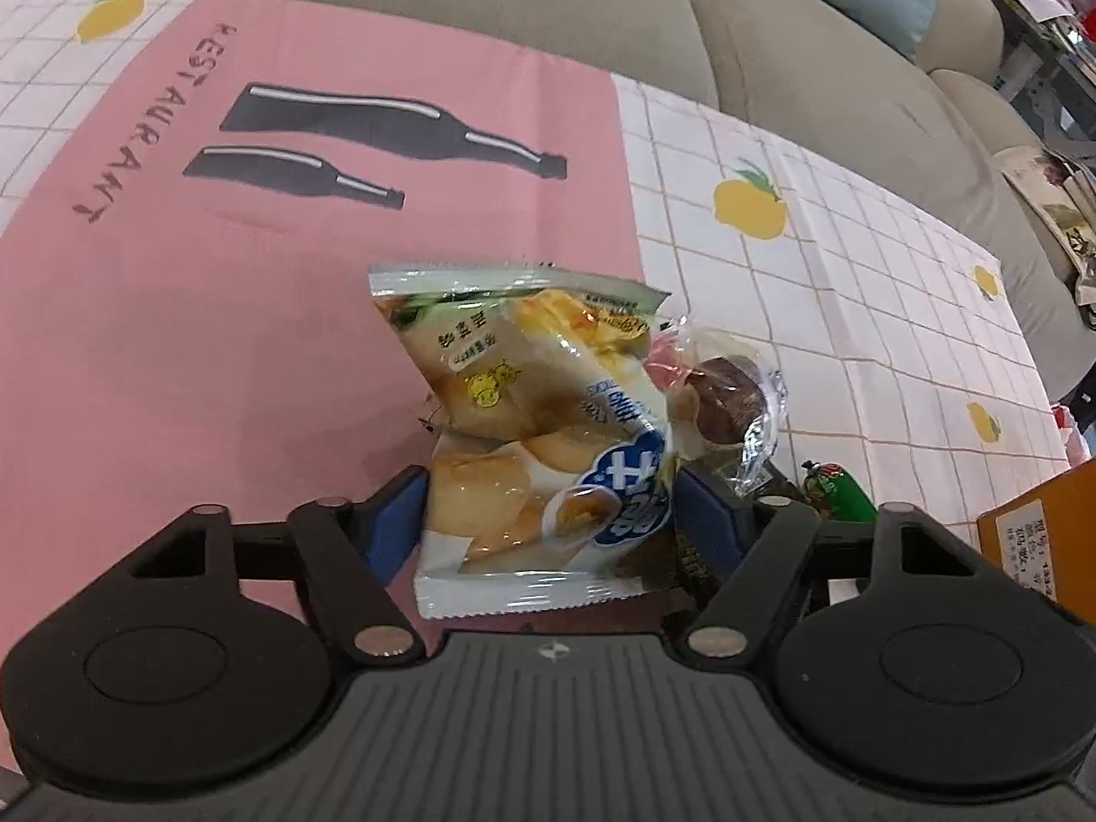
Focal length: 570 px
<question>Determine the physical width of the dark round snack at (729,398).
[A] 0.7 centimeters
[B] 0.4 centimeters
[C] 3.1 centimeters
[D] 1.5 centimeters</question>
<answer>[C]</answer>
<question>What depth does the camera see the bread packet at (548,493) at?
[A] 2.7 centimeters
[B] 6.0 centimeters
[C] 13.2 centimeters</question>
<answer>[C]</answer>
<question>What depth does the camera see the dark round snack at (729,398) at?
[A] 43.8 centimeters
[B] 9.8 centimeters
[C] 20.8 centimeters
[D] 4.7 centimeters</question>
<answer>[C]</answer>
